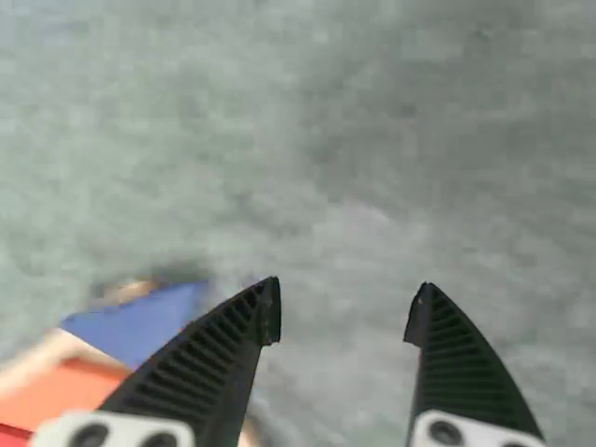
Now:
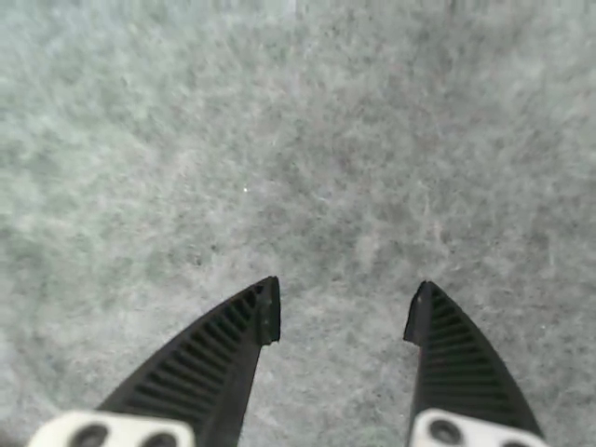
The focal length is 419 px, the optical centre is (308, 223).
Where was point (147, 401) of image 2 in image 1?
on the gripper
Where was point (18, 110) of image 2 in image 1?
[277, 184]
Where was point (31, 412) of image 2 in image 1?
[269, 429]
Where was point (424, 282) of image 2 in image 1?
on the gripper
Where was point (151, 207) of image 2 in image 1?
[388, 269]
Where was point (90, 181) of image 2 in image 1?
[336, 245]
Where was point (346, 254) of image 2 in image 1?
[563, 320]
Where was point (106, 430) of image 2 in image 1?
on the gripper
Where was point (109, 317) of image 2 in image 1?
[344, 356]
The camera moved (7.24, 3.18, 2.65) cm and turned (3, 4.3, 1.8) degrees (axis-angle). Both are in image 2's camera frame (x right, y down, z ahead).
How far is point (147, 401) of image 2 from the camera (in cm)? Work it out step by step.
Match in image 1: it moves with the camera, so can't triangulate
Estimated depth ≈ 8.0 cm
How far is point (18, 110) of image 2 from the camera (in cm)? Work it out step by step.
Match in image 1: (277, 184)
Lens distortion: small
Corrected for the turn = (277, 184) rotated by (-3, -4.3, -1.8) degrees = (244, 207)
Parallax in x = 244 − 18 = 226 px
Pixels from centre = 244 − 308 = -64 px
Depth = (focal length × move right − pixels from centre × move ahead) ÷ parallax = (419 × 7.24 − (-64) × 2.65) ÷ 226 = (3033.56 − (-169.6)) ÷ 226 = 3203.16 ÷ 226 = 14.2 cm
